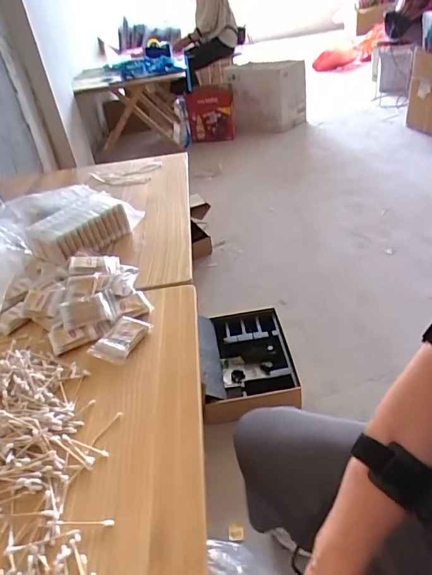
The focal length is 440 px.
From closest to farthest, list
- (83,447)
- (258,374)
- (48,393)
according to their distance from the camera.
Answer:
(83,447) → (48,393) → (258,374)

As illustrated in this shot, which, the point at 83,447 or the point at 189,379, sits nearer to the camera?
the point at 83,447

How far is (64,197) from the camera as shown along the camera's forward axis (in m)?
1.227

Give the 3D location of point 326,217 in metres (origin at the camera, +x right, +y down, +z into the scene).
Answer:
(0.488, -0.309, 1.942)

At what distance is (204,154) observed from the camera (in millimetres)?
2689

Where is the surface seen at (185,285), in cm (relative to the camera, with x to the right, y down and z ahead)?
(-5.9, -0.3, 84.4)

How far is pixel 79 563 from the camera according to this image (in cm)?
45.1

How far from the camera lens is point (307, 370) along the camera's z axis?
4.406 ft

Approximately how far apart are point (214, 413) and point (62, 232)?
59.4cm

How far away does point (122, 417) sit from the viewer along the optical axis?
0.596m

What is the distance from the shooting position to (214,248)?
6.324 ft

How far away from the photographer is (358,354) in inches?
55.27

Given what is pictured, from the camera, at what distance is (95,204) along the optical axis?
1038mm

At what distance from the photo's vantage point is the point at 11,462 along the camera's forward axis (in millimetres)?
549

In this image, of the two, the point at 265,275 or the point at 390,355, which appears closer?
the point at 390,355

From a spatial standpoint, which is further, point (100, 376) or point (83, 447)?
point (100, 376)

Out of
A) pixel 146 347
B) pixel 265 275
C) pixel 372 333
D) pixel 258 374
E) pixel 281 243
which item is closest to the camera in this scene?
pixel 146 347

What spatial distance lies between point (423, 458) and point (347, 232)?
61.63 inches

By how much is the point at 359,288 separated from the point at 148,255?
34.73 inches

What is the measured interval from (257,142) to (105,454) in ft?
8.167

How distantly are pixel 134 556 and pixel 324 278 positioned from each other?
1.358 metres

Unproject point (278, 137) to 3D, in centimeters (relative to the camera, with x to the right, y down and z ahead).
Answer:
(38.8, -93.6, 273.9)

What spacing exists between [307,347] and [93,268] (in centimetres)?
80.0
